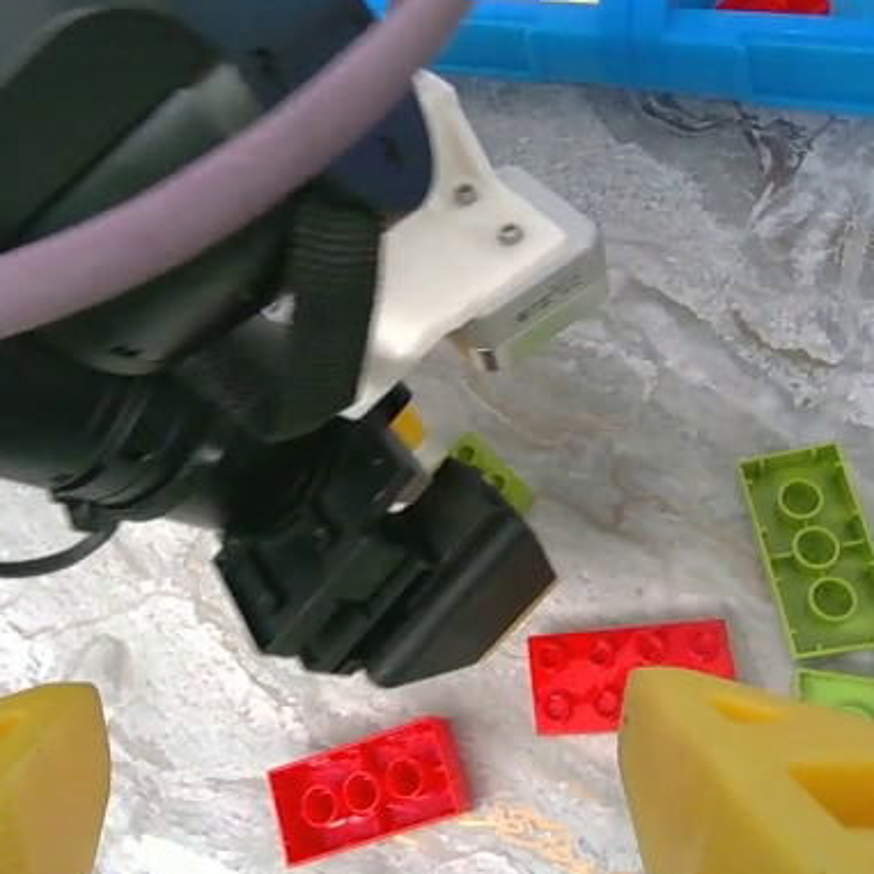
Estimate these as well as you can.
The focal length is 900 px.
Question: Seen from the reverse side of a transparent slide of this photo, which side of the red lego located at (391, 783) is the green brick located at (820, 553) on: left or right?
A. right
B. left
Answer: B

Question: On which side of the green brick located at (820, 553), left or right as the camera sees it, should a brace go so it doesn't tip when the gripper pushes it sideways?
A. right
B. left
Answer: A

